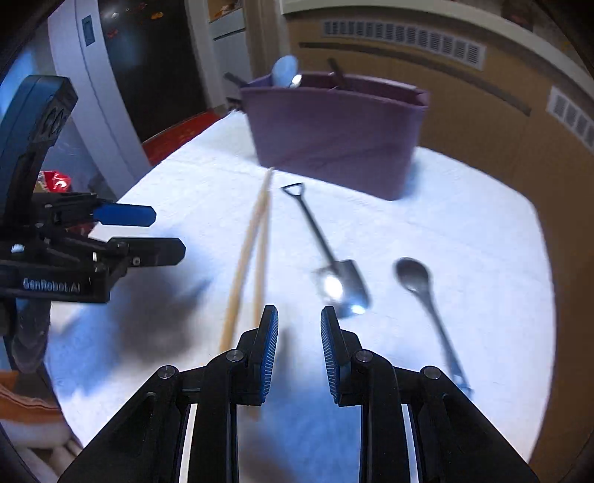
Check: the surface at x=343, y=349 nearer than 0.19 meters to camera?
Yes

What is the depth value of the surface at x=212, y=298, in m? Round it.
It's about 0.17 meters away.

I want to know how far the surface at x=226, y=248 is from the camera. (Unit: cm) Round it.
Approximately 20 centimeters.

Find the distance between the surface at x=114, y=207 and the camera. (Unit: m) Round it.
Depth: 0.14 meters.

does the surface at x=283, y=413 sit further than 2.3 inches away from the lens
Yes

